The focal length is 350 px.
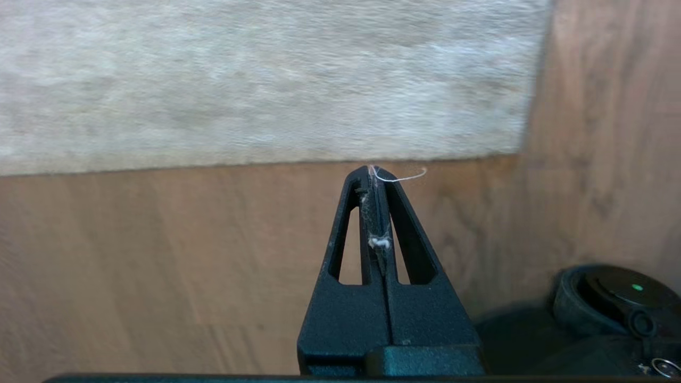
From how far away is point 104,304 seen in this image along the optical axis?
1.887 ft

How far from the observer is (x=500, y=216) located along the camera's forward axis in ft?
1.56

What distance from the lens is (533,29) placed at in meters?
0.37

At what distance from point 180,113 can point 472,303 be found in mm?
497

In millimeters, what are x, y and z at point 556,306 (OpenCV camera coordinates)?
(305, 151, 492)

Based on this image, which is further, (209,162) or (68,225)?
(68,225)

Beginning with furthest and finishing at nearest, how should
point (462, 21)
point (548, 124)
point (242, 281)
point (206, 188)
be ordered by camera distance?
point (242, 281) > point (206, 188) > point (548, 124) > point (462, 21)

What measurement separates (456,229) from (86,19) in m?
0.52

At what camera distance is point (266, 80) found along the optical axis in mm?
404

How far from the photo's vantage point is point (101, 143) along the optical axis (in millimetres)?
450

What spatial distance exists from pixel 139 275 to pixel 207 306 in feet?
0.38

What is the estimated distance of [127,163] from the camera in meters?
0.46

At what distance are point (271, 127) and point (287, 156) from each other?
4.1cm

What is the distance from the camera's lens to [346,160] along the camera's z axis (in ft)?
1.44

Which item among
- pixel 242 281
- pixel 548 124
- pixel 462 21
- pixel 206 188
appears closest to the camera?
pixel 462 21

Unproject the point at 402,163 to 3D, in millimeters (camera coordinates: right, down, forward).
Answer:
(79, -47, 450)

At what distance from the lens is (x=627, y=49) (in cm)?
38.2

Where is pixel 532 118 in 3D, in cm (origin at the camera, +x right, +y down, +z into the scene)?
(23.2, -9.9, 41.9)

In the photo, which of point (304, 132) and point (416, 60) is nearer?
point (416, 60)

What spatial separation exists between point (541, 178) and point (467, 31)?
21.3cm

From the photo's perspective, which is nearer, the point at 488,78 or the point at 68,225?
the point at 488,78

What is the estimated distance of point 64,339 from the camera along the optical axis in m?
0.61

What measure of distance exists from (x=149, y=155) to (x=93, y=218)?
0.15 meters
